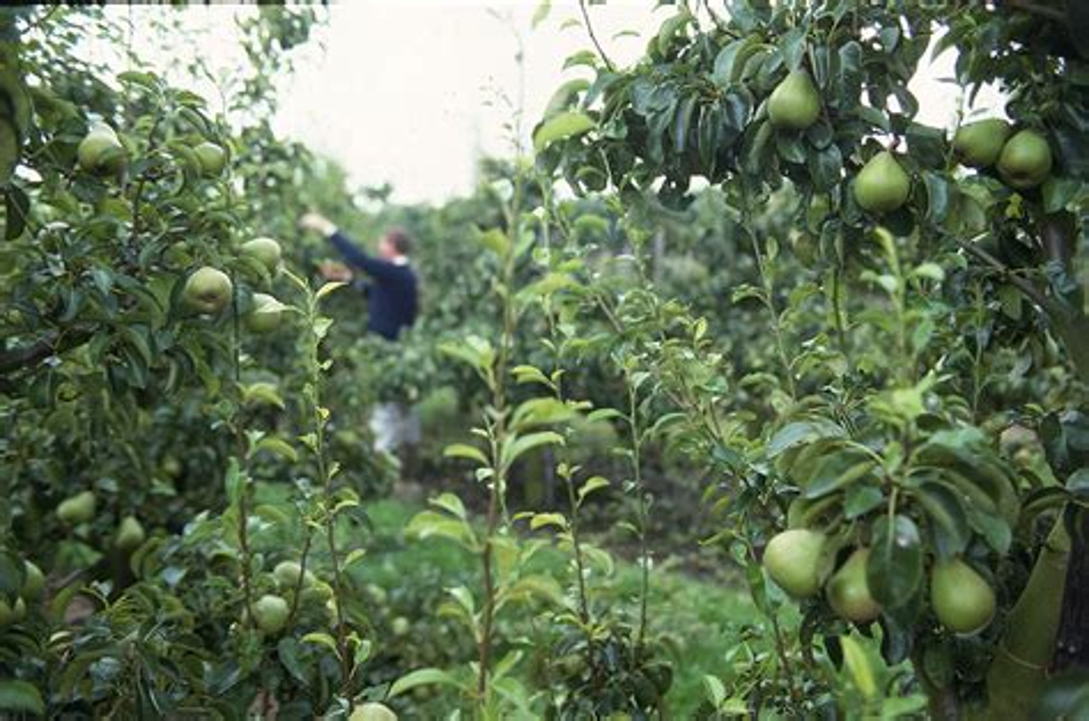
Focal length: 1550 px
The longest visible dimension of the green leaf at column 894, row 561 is 0.10 meters.
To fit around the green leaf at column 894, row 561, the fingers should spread 0.06 meters.
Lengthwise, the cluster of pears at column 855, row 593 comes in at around 0.27 meters.
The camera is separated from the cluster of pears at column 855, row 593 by 1.78 meters.
